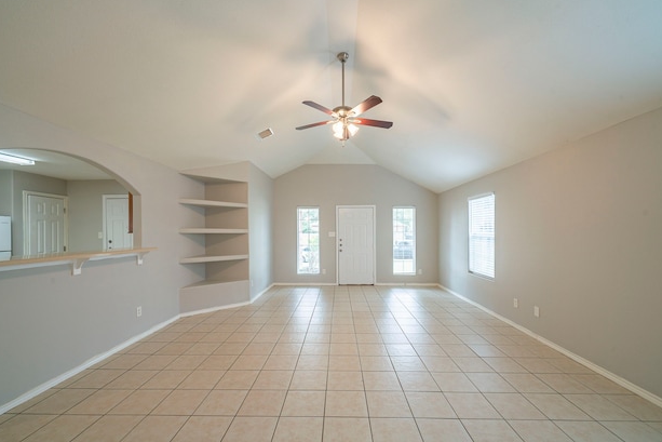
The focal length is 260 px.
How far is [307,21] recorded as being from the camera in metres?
2.31

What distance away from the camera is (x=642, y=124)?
6.85 feet

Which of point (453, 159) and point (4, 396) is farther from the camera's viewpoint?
point (453, 159)

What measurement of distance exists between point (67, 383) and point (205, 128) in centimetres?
290

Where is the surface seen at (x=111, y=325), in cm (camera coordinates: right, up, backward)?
(-241, -115, -287)

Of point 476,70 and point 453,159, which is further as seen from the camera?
point 453,159

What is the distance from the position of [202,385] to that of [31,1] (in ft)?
9.31

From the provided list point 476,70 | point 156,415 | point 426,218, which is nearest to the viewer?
point 156,415

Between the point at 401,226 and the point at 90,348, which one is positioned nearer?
the point at 90,348

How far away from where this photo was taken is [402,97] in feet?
10.5

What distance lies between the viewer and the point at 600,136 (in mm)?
2410

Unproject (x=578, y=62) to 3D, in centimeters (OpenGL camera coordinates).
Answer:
(177, 114, -188)

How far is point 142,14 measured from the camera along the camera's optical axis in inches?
69.5

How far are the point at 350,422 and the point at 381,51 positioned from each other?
3.22 metres

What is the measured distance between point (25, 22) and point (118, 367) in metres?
2.83

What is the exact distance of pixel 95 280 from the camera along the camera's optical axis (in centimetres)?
271

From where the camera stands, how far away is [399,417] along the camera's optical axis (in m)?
1.87

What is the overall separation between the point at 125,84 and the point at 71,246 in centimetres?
507

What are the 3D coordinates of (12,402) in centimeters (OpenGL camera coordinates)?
(-242, -138, -198)

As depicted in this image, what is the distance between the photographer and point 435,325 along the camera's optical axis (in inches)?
144

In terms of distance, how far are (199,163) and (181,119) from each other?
1.30 m

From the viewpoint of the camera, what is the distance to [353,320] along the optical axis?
3.91 m

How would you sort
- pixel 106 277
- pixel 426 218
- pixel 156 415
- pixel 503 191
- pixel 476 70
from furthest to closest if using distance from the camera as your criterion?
pixel 426 218, pixel 503 191, pixel 106 277, pixel 476 70, pixel 156 415
